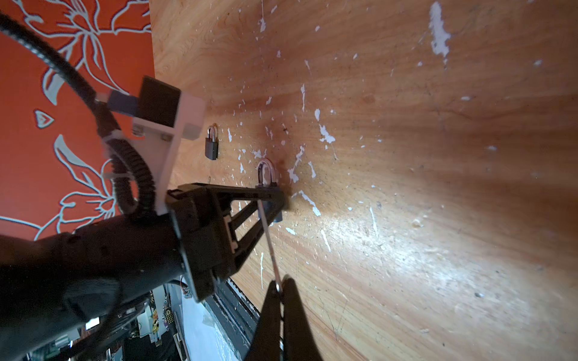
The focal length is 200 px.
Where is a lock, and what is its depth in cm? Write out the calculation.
Location: (211, 144)
Opposite edges: (211, 159), (212, 125)
Span in the image = √((212 - 211)² + (159 - 125)²) = 34 px
Real span ≈ 5.4 cm
Distance from the camera = focal length · real span / span in the image = 200 · 5.4 / 34 = 31.8 cm
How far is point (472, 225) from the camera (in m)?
0.110
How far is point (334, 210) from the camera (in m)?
0.177
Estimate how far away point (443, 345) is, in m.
0.126
